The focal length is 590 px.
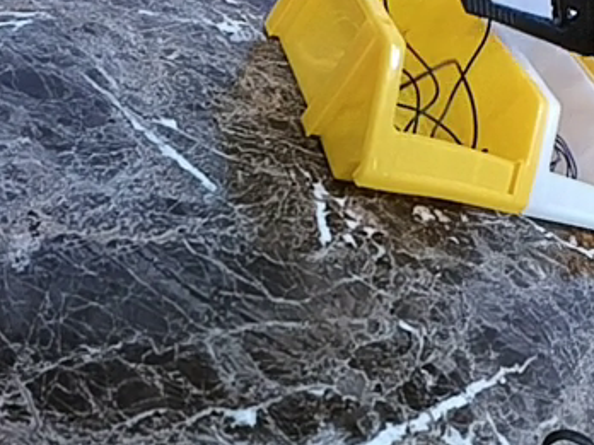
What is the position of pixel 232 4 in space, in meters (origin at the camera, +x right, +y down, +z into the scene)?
(-0.041, -0.143, 0.365)

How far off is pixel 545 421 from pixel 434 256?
10.2 cm

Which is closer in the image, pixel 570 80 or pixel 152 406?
pixel 152 406

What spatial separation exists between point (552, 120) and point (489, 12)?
72 millimetres

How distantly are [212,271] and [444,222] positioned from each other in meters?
0.153

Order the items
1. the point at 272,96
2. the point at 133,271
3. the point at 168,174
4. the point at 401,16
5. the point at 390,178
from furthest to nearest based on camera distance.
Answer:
the point at 401,16 > the point at 272,96 > the point at 390,178 > the point at 168,174 > the point at 133,271

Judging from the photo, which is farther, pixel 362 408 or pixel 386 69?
pixel 386 69

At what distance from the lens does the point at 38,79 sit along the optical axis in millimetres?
240

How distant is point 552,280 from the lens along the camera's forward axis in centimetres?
34.5

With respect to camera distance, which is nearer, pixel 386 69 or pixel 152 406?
pixel 152 406

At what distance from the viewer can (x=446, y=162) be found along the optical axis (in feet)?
0.930

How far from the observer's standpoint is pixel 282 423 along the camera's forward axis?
0.194 m

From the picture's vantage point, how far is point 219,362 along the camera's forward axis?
0.648 ft

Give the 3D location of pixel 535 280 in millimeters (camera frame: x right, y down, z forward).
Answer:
(144, 34, 334)

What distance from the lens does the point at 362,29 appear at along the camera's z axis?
0.269m

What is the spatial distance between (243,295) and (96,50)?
14.8 cm

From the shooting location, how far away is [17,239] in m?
0.188

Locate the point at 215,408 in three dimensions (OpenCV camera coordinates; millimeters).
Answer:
(-27, 61, 186)

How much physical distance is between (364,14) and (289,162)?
81 millimetres

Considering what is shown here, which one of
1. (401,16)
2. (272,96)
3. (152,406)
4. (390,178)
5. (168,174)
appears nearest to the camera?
(152,406)

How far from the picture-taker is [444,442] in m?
0.222

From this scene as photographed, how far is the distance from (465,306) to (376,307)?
59mm

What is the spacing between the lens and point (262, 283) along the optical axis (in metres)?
0.230
